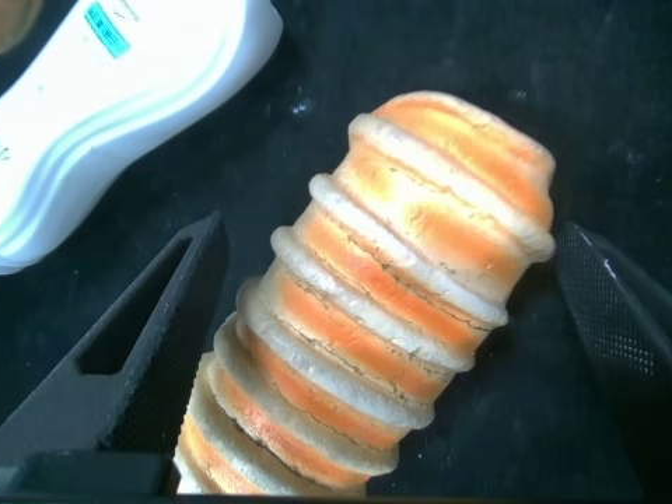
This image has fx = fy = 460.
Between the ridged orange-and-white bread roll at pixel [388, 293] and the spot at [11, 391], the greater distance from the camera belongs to the spot at [11, 391].
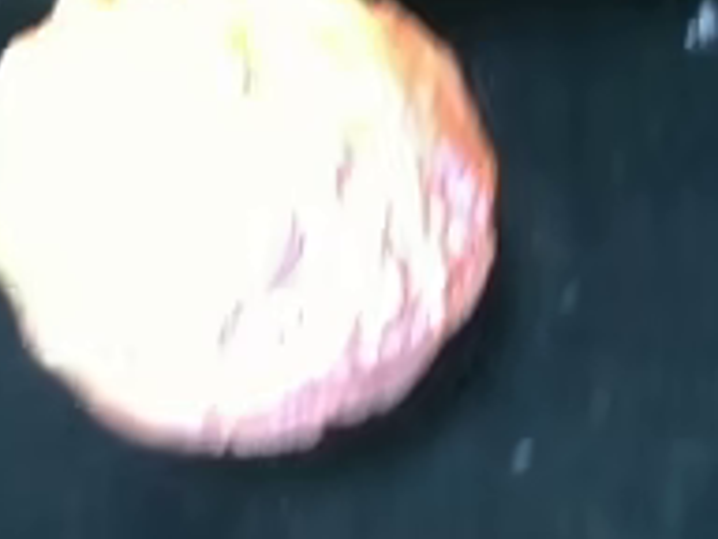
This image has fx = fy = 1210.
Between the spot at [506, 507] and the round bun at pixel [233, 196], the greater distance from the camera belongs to the spot at [506, 507].
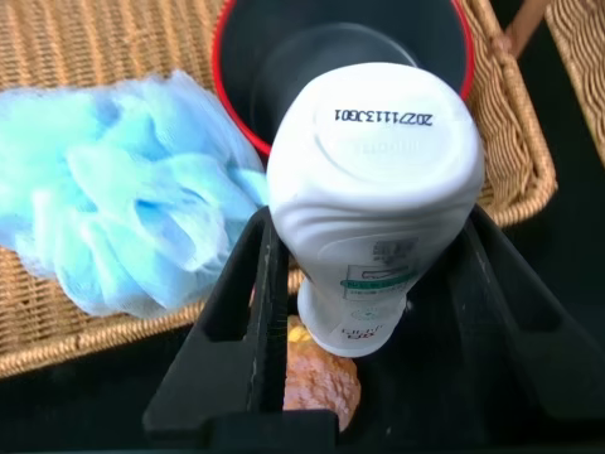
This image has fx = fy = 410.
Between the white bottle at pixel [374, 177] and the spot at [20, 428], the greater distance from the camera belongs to the spot at [20, 428].
